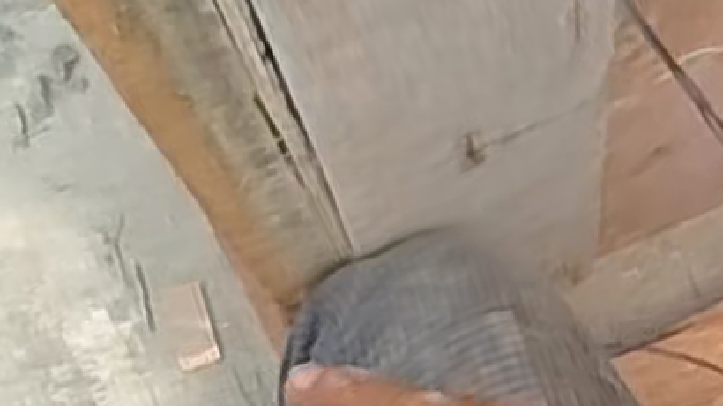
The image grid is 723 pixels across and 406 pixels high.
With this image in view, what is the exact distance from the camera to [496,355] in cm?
53.0

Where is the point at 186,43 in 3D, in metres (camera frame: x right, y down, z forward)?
(-0.054, -0.050, 0.385)

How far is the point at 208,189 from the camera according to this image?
0.479 m

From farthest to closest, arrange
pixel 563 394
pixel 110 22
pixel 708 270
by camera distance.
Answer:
pixel 708 270 → pixel 563 394 → pixel 110 22

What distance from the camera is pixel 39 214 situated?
2.902 ft

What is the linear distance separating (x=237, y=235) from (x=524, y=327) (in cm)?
13.4

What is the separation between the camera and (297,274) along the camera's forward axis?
0.592m

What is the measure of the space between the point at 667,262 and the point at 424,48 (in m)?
0.409

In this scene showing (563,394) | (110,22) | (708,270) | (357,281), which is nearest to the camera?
(110,22)

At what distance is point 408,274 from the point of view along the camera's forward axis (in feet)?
1.860

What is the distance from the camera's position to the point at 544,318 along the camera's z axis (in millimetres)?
560

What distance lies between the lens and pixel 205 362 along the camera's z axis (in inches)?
32.48

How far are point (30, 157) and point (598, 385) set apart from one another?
1.682ft

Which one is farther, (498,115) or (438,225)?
(438,225)

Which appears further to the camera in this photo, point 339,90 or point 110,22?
point 339,90

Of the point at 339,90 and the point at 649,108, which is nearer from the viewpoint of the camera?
the point at 339,90

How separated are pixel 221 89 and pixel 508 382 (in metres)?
0.189

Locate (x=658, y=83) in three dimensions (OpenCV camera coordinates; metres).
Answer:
(0.150, -0.060, 0.605)

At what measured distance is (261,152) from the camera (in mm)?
474

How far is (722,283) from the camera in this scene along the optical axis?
79.3 centimetres

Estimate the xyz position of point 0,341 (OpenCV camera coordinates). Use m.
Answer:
(-0.243, 0.093, 0.859)

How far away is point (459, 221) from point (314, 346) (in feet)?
0.329

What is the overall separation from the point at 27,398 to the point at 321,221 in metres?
0.368
